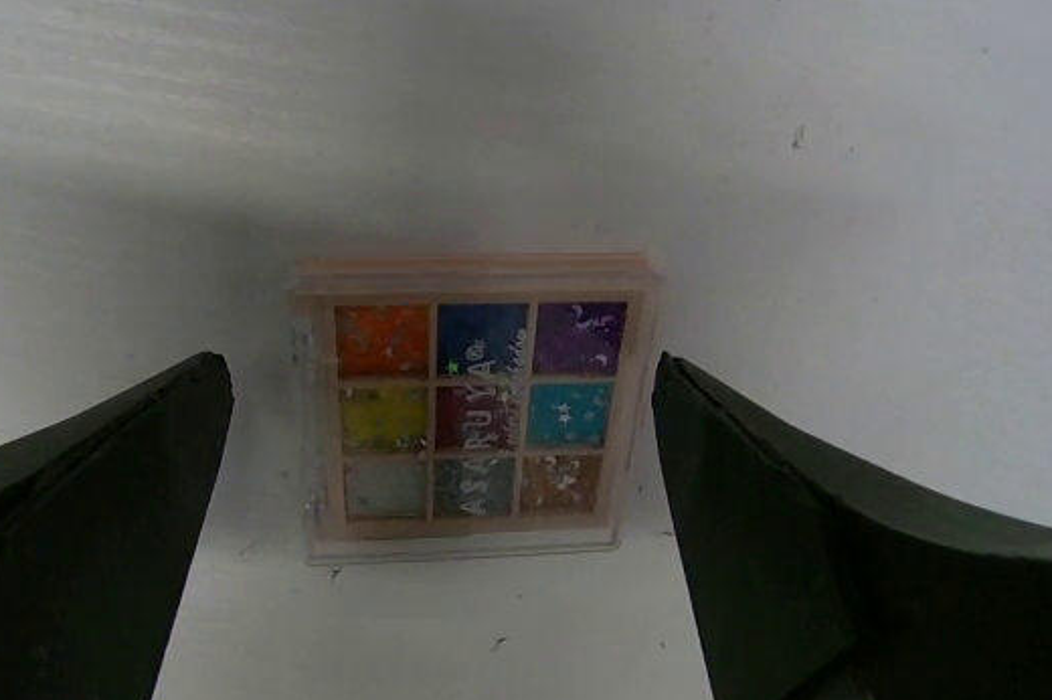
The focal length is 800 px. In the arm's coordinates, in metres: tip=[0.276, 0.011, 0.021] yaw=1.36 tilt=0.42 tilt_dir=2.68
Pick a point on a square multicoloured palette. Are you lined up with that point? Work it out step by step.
Square multicoloured palette: at (476, 385)
Going straight down, the gripper lands at: (437, 349)
Offset right in the image ≈ 0.008 m
Offset up in the image ≈ -0.010 m
Image right, in the arm's axes = (cos(yaw), sin(yaw)) = (cos(1.36), sin(1.36)) = (0.209, 0.978)
Image up, in the arm's axes = (-sin(yaw), cos(yaw)) = (-0.978, 0.209)
Move = offset right * image right + offset up * image up = 0.008 * (0.209, 0.978) + (-0.010) * (-0.978, 0.209) = (0.011, 0.006) m
Target = tip + move = (0.276, 0.011) + (0.011, 0.006) = (0.287, 0.017) m
Length of the move = sqrt(0.011^2 + 0.006^2) = 0.013 m
Lined up (within 0.02 m)? 0.013 < 0.02, so yes
